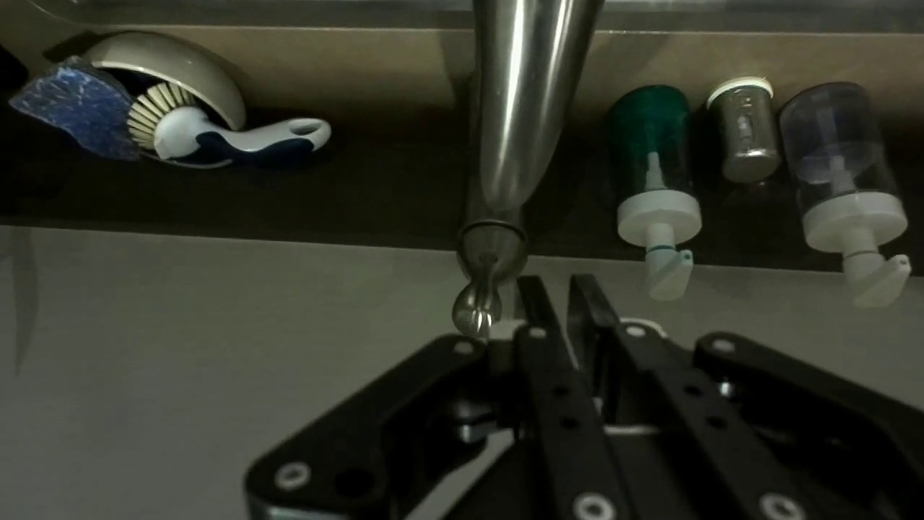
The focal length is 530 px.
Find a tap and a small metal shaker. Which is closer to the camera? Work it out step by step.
Tap: pixel (530, 94), depth: about 18.9 cm
Small metal shaker: pixel (747, 130), depth: about 39.0 cm
Depths: 18.9 < 39.0
Answer: tap
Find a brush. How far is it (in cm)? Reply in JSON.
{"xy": [238, 138], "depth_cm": 44.2}
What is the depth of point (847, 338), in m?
0.44
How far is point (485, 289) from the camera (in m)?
0.34
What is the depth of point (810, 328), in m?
0.45
